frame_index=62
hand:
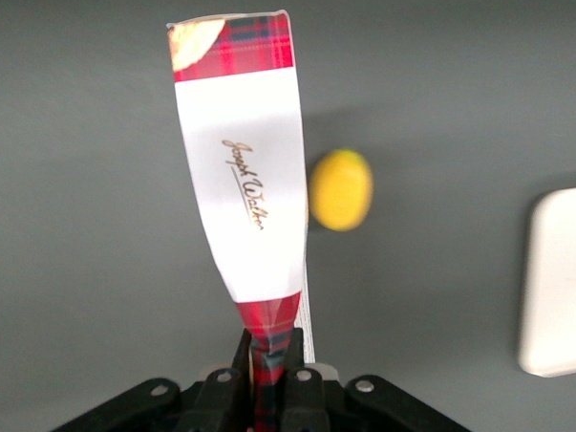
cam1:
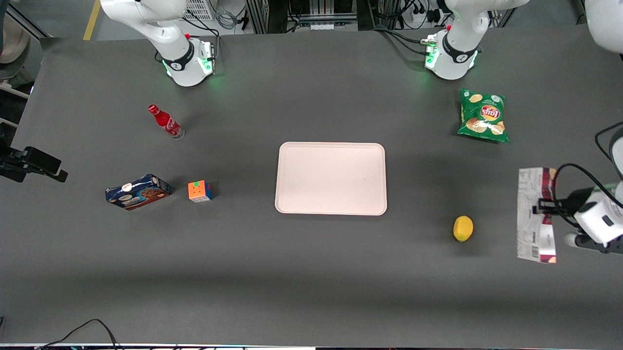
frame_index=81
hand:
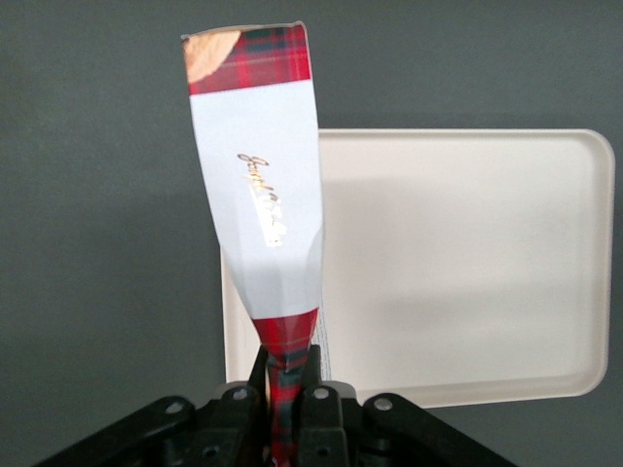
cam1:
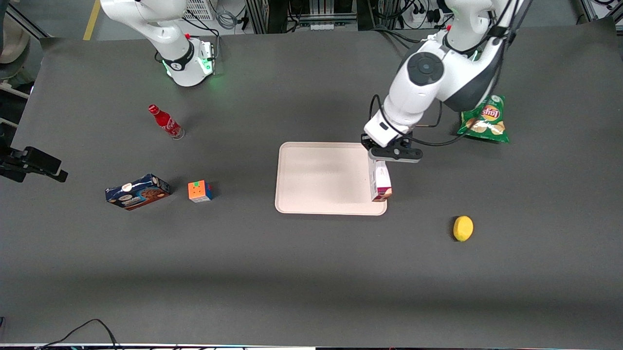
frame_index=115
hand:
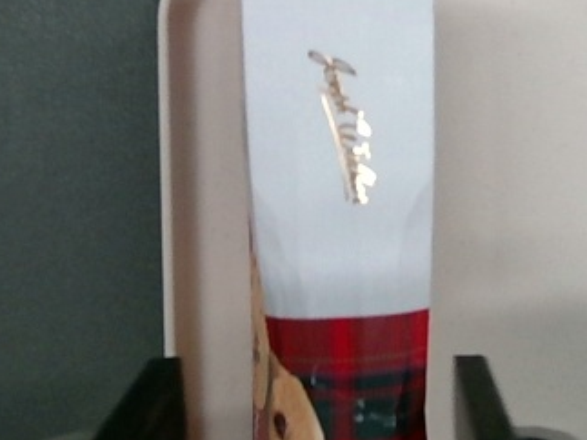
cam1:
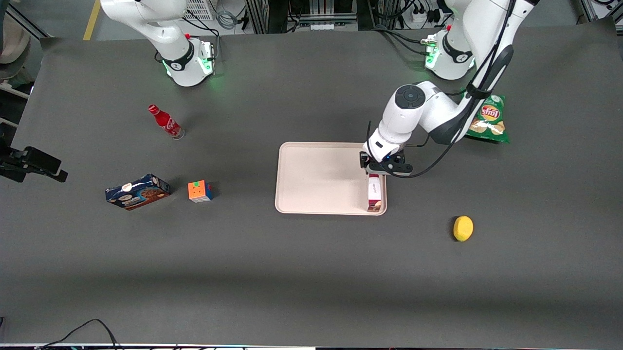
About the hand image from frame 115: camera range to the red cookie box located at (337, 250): 6 inches.
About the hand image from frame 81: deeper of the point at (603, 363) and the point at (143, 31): The point at (603, 363).
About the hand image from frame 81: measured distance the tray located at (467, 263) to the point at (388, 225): 4 inches.
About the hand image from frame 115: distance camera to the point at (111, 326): 9 inches.
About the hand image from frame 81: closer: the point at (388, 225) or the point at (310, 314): The point at (310, 314).
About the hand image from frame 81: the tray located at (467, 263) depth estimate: 15 inches.
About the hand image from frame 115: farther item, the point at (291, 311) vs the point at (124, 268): The point at (124, 268).
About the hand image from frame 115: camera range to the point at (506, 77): 9 inches.
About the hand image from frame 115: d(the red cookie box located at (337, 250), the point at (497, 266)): 4 inches.
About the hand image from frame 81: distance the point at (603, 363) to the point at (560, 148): 9 inches.
